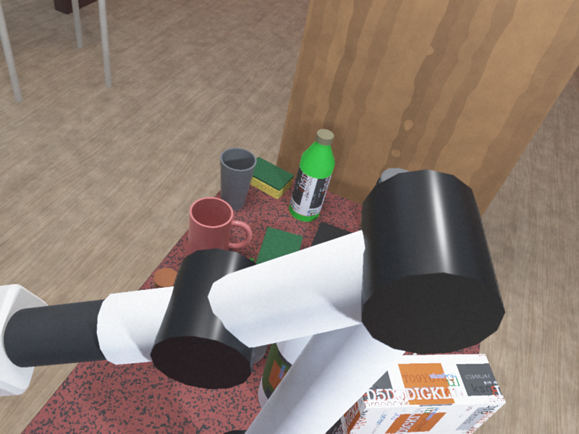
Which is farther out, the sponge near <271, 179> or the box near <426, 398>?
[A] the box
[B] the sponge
[B] the sponge

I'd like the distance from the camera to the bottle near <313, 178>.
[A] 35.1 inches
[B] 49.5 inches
[A] 35.1 inches

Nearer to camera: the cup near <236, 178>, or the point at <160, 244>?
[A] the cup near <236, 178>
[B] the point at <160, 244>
[A] the cup near <236, 178>

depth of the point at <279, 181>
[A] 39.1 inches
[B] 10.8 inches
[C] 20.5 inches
[A] 39.1 inches

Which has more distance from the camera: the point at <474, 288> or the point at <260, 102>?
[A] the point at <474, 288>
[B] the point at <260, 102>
[B] the point at <260, 102>

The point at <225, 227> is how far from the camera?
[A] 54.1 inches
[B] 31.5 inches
[B] 31.5 inches

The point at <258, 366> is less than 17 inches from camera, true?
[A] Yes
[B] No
[B] No

